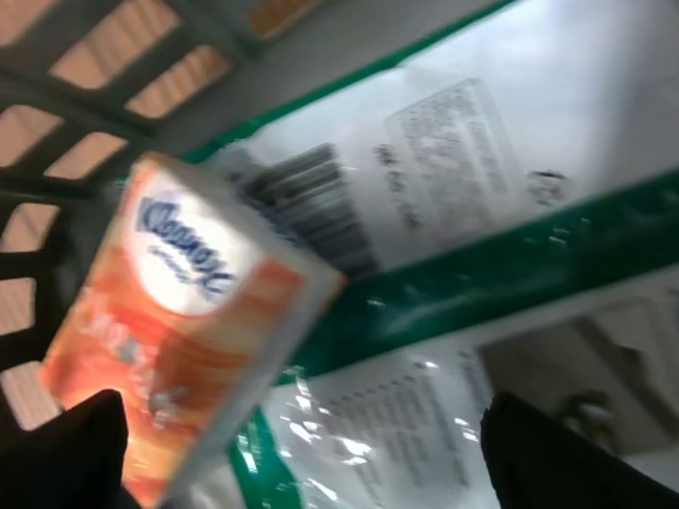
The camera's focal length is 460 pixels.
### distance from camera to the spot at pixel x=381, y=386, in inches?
Somewhere near 4.8 in.

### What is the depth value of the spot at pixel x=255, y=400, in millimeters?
119 mm.

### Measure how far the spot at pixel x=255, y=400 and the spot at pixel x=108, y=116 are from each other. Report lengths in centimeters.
About 8.1 cm apart.

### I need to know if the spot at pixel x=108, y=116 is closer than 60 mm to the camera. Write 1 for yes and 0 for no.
0

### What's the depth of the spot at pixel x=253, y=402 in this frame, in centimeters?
Maybe 11.9 cm.

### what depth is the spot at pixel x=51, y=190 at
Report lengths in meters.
Somewhere near 0.123 m.

